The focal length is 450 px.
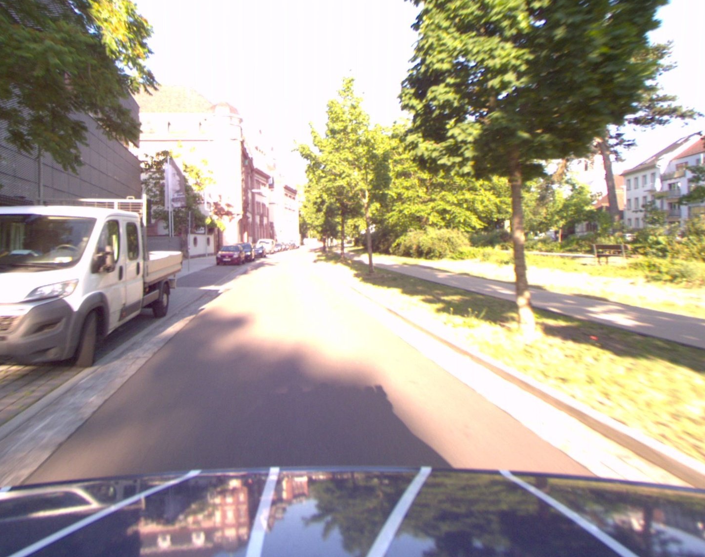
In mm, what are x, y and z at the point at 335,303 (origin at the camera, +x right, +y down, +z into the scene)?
(-605, 659, 12640)

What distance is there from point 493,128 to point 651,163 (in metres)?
86.7

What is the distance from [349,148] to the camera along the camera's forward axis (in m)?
17.0

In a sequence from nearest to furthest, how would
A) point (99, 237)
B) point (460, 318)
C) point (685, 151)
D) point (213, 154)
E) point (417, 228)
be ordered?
point (99, 237) < point (460, 318) < point (417, 228) < point (213, 154) < point (685, 151)

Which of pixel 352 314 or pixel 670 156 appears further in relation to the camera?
pixel 670 156

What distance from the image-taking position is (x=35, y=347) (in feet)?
14.7

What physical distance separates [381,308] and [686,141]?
8362cm

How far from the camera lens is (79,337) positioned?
5.05 meters

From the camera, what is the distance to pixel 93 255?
5.50 m

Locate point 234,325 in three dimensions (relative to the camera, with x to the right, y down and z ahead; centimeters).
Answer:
(-247, 96, 890)

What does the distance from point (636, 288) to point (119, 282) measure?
1237cm

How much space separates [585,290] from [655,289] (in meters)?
1.50

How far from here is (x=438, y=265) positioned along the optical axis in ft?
84.9

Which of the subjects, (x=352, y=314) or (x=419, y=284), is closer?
(x=352, y=314)

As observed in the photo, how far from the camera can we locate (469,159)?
6.39 metres

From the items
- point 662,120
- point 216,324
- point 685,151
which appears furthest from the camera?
point 685,151

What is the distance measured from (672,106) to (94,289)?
1951 inches

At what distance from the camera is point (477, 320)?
9.83 meters

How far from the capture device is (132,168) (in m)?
37.2

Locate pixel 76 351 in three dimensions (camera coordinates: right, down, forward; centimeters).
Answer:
(-333, 89, 496)

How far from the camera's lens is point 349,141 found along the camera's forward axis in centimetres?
1641

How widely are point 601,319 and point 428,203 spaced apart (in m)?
25.5

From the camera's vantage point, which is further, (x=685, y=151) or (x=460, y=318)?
(x=685, y=151)
